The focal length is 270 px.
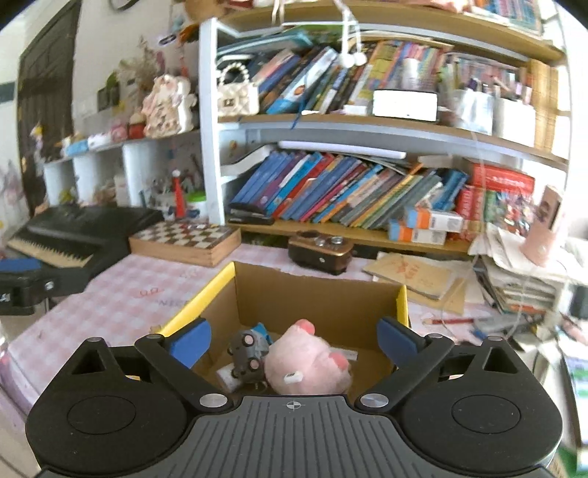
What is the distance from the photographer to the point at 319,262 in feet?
1.91

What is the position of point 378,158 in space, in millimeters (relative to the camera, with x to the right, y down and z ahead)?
(207, -239, 634)

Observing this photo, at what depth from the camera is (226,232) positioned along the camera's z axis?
0.67 metres

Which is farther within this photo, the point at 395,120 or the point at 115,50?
the point at 115,50

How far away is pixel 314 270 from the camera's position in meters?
0.60

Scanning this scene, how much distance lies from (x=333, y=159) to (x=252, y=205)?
10.04 inches

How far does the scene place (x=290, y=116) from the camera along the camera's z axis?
0.58m

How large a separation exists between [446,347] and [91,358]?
117 mm

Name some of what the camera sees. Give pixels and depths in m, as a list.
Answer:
- small grey toy (248, 349): 0.288 m
- pink plush pig (309, 364): 0.230 m

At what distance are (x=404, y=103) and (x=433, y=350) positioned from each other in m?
0.60

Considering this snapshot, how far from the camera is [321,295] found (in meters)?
0.36

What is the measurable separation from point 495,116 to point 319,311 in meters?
0.57

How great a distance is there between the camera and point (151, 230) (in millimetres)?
699

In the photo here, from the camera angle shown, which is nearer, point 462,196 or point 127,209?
point 462,196

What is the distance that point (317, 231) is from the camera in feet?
2.11

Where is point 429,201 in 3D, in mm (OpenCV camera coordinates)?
(345, -136, 638)

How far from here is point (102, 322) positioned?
0.41 m

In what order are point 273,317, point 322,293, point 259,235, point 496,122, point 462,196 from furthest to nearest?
point 259,235 > point 462,196 > point 496,122 > point 273,317 > point 322,293
